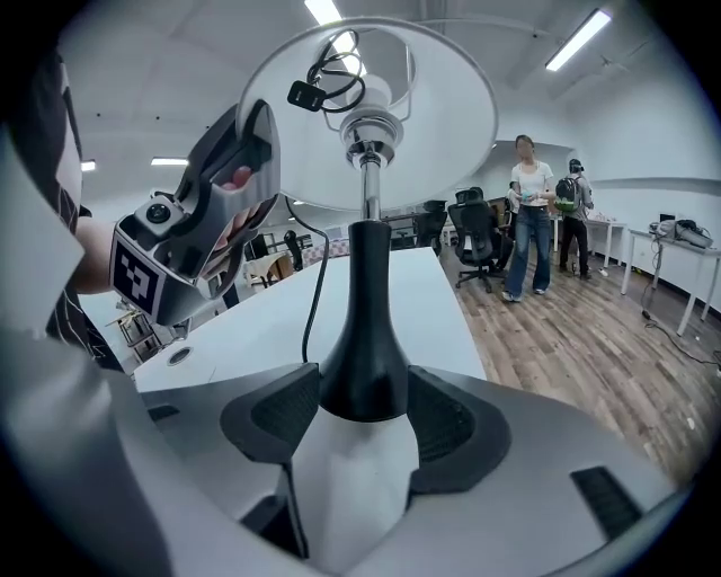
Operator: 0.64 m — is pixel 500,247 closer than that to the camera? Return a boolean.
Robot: False
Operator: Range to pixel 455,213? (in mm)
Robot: 1754 mm
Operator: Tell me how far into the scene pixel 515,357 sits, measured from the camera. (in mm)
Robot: 828 mm
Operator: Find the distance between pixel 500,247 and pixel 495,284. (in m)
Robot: 0.451 m
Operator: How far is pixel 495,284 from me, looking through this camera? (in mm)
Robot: 1756 mm
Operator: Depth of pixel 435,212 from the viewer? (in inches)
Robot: 79.9 in
